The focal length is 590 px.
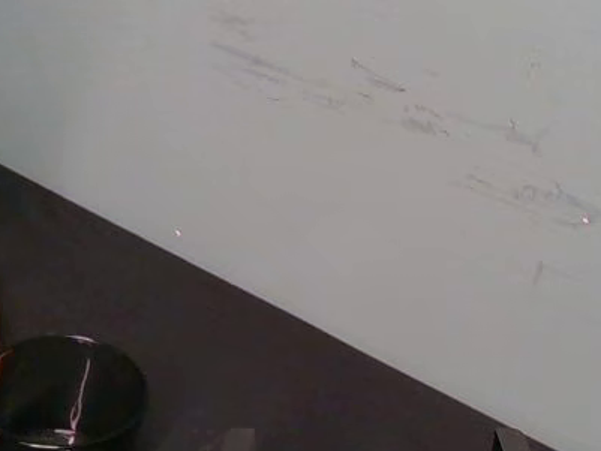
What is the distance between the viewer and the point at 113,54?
46.0 centimetres

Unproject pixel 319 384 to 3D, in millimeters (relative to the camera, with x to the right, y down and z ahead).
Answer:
(13, 106, 389)

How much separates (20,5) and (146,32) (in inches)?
4.41

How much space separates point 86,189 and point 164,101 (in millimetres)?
109

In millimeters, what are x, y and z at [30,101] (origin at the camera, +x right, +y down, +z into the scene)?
(-215, -99, 502)

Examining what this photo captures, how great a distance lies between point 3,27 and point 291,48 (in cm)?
24.4

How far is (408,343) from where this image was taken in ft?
1.407

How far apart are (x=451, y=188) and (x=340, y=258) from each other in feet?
0.317

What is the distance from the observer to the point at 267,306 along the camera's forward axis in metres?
0.456

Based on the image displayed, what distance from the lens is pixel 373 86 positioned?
1.280 feet

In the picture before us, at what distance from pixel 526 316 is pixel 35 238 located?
35.3 cm

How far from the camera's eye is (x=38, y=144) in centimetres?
50.9

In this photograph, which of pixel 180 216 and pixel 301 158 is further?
pixel 180 216

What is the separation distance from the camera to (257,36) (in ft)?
1.354

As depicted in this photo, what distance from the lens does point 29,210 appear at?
475 millimetres

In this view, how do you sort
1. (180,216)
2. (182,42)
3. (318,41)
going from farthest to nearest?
(180,216), (182,42), (318,41)

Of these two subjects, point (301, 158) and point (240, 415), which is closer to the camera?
point (240, 415)

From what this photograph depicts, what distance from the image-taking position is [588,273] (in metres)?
0.368

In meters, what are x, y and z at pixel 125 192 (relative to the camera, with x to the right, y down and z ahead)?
(-0.139, -0.025, 0.489)

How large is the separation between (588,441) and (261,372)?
0.239 metres

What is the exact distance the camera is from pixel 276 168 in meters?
0.433

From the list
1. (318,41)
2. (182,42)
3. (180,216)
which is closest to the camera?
(318,41)

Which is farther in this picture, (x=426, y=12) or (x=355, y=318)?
(x=355, y=318)
